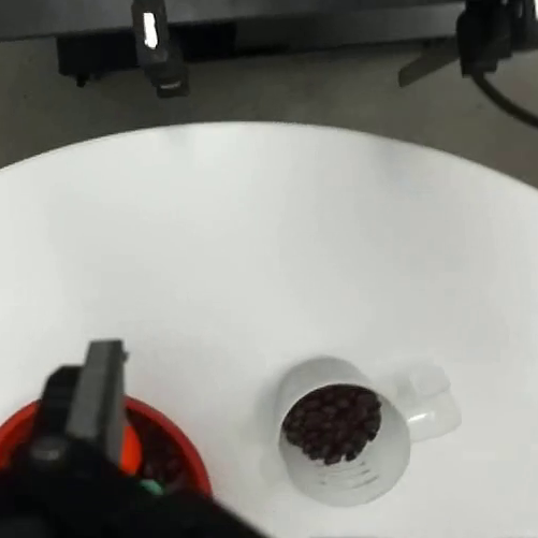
**Question:** In the real world, how wide is the jar?
**Answer:** 11.9 cm

**Question:** depth of the jar
**Answer:** 58.4 cm

**Question:** Taking depth into account, what's the distance between the bowl @ (192, 452) and the jar @ (347, 479)?
**Answer:** 12.4 cm

